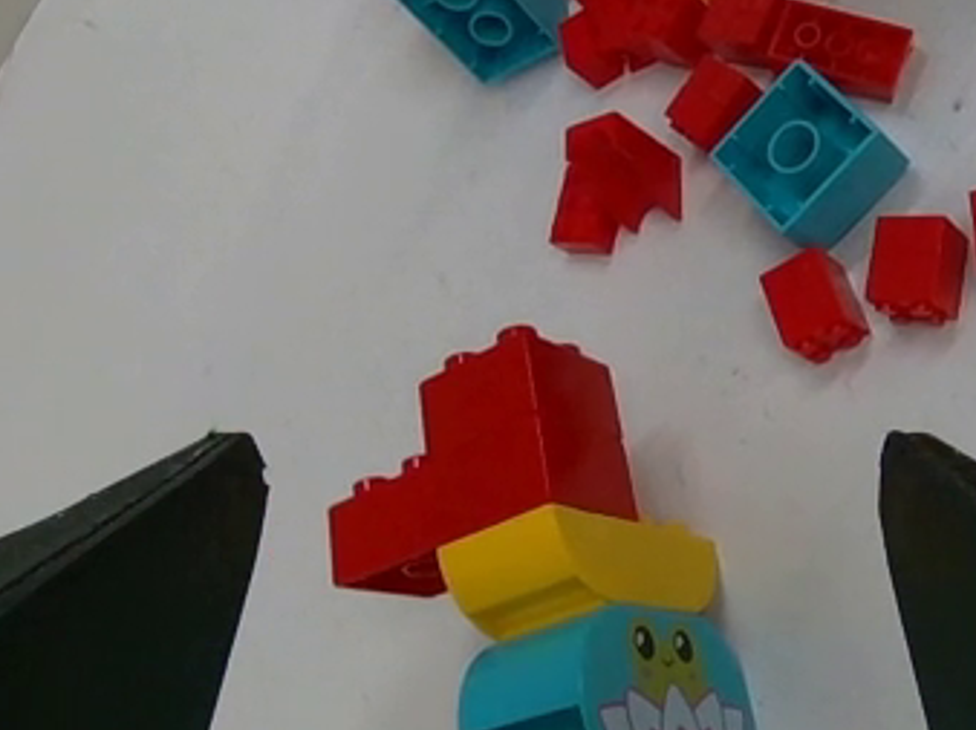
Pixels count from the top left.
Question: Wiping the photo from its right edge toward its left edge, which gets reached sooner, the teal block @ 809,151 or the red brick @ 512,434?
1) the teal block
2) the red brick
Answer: 1) the teal block

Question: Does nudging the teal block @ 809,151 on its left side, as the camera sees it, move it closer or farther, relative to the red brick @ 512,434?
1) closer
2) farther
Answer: 2) farther

